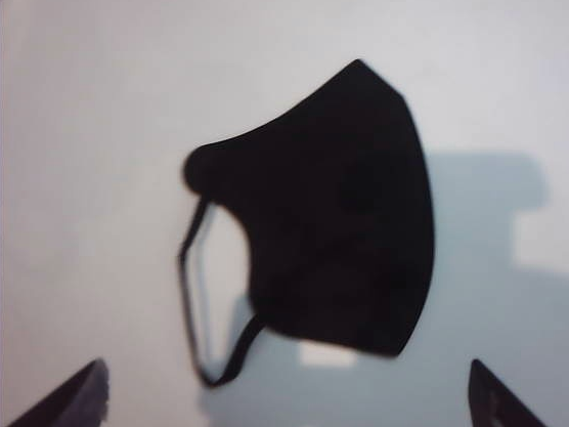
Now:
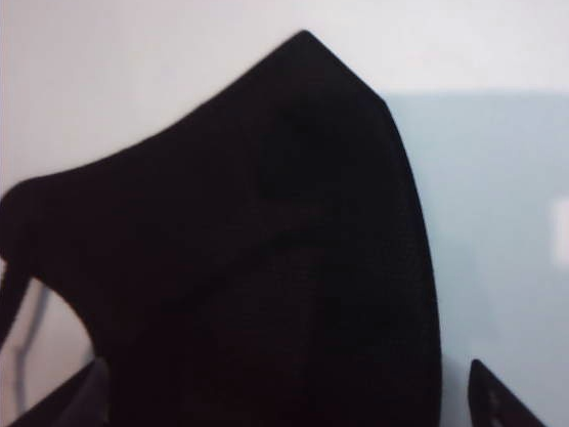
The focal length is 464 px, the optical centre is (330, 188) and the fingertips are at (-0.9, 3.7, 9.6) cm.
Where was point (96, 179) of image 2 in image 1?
[242, 145]
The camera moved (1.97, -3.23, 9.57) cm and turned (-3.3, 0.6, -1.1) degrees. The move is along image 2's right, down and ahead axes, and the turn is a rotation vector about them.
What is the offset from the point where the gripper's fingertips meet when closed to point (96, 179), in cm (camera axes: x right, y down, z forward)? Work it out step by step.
In image 1: (242, 145)
Lens distortion: small
Without the rotation = (242, 145) rotated by (3.3, -0.6, 1.1) degrees = (237, 116)
Disparity in x = 237 - 96 = 141 px
Pixels from centre = 237 - 330 = -93 px
Depth = (focal length * move right - pixels from centre * move ahead) / disparity = (464 * 1.97 - (-93) * 9.57) / 141 = (914.08 - (-890.01)) / 141 = 1804.09 / 141 = 12.8 cm
Right of the camera = (x - centre x) * depth / focal length = (96 - 330) * 12.8 / 464 = -6.5 cm
Down from the camera = (y - centre y) * depth / focal length = (179 - 188) * 12.8 / 464 = -0.2 cm
Offset = (right, down, depth) - fingertips = (-6.5, -0.2, 12.8) - (-0.9, 3.7, 9.6) = (-5.6, -3.9, 3.2) cm
Between the fingers? no
